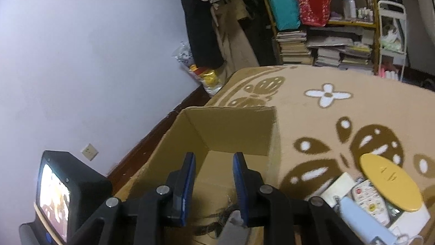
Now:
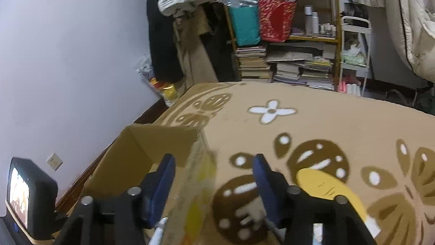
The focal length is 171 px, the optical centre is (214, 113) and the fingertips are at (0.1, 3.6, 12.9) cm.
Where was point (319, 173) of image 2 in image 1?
[380, 159]
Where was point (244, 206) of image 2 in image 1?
[313, 193]
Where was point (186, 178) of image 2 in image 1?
[269, 163]
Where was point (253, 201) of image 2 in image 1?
[322, 187]
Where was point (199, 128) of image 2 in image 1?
[275, 109]
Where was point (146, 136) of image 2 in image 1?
[205, 120]
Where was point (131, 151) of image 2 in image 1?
[188, 136]
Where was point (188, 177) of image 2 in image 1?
[271, 162]
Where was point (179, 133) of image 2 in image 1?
[249, 115]
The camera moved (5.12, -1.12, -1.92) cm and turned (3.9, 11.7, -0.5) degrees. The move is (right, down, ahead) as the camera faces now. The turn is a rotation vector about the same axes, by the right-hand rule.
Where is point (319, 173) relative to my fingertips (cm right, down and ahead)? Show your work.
Match in image 1: (380, 159)
Lens distortion: too large to triangulate
Depth ≈ 21.8 cm
Right of the camera ≈ 16.5 cm
Down from the camera ≈ 9.4 cm
Offset = (right, down, depth) − fingertips = (16.5, 9.4, 21.8) − (0.1, 3.6, 12.9) = (16.4, 5.8, 8.9) cm
If I closed now, would that point be between the fingertips? no
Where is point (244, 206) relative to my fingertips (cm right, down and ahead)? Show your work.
Match in image 1: (313, 193)
Lens distortion: too large to triangulate
Depth ≈ 22.8 cm
Right of the camera ≈ 4.6 cm
Down from the camera ≈ 14.0 cm
Offset = (right, down, depth) − fingertips = (4.6, 14.0, 22.8) − (0.1, 3.6, 12.9) = (4.5, 10.4, 9.9) cm
If I closed now, would that point be between the fingertips? no
